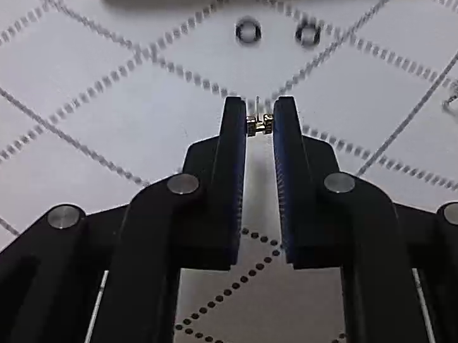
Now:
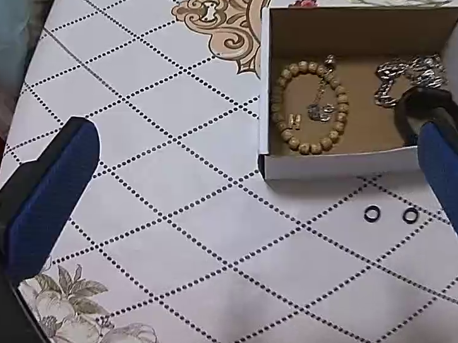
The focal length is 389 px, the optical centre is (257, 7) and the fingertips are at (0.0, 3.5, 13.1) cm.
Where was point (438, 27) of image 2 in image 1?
out of view
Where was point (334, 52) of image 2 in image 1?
out of view
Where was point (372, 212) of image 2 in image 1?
[248, 30]
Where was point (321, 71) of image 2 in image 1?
out of view
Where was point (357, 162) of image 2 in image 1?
out of view
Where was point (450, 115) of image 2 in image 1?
out of view
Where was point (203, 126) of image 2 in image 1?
out of view
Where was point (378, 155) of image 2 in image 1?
out of view
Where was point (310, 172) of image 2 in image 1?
out of view
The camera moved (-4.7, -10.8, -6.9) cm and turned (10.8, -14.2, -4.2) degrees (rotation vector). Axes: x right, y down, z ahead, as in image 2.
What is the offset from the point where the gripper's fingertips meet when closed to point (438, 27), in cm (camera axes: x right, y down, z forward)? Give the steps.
Same point in image 1: out of view, so can't triangulate
Depth ≈ 31.7 cm
Right of the camera ≈ 16.0 cm
Down from the camera ≈ 1.8 cm
From the fingertips = (right, down, depth) − fingertips = (16.0, 1.8, 31.7) − (0.0, 3.5, 13.1) = (16.0, -1.7, 18.6) cm
Would closing now pinch that exact spot? no
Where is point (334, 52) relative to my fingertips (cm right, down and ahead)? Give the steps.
Same point in image 1: out of view, so can't triangulate
Depth ≈ 34.6 cm
Right of the camera ≈ 7.0 cm
Down from the camera ≈ 4.1 cm
From the fingertips = (right, down, depth) − fingertips = (7.0, 4.1, 34.6) − (0.0, 3.5, 13.1) = (7.0, 0.6, 21.5) cm
Would closing now pinch that exact spot? no
